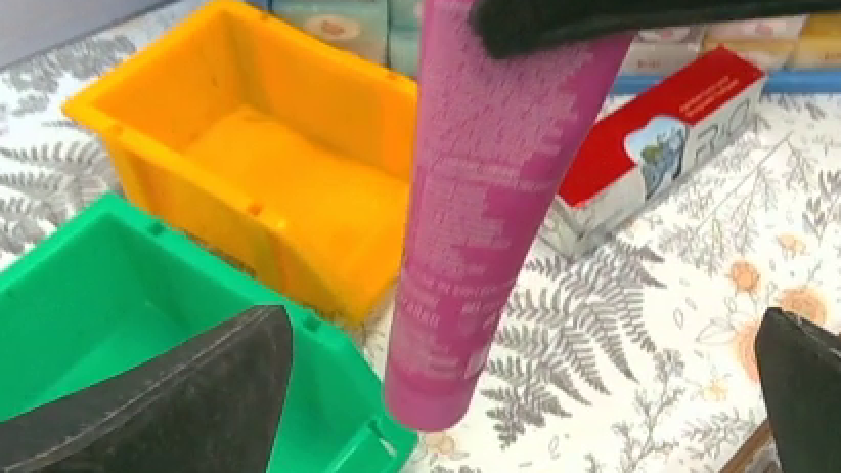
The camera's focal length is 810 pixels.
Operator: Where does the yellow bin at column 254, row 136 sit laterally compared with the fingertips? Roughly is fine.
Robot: It's 17 centimetres left.
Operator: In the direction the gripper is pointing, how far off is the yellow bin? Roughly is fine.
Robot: Around 28 centimetres forward.
